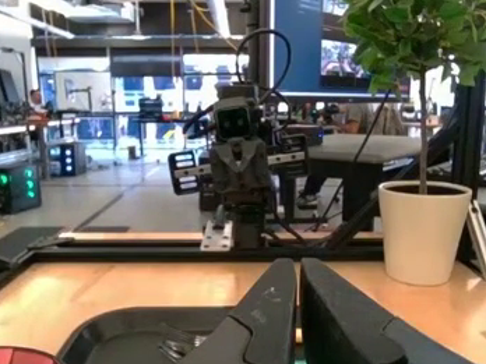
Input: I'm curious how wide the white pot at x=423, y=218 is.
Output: 107 millimetres.
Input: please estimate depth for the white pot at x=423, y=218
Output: 632 millimetres.
